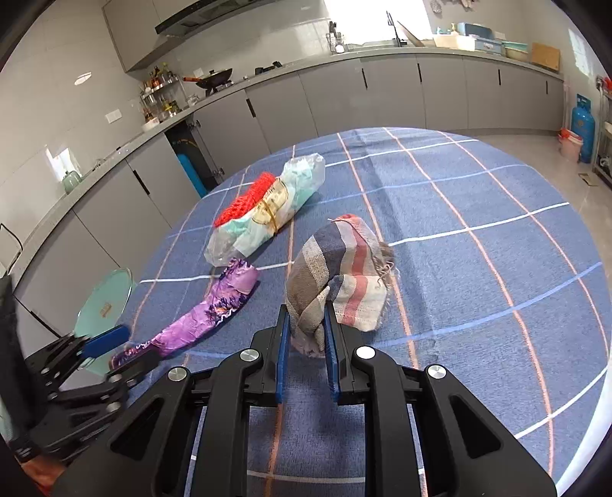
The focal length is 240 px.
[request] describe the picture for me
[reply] A black gripper reaches toward a bunched-up cloth on a covered table in a kitchen with grey cabinets, with a purple bundle and a plastic package lying nearby.
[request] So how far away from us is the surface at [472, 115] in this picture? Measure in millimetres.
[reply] 1317 millimetres
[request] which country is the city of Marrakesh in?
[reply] Marrakesh is in Morocco.
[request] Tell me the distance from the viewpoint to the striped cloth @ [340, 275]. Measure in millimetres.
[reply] 121 millimetres
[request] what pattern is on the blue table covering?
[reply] plaid, with white, orange and light blue lines
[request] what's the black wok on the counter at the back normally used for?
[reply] It's used for frying or stir-frying food.
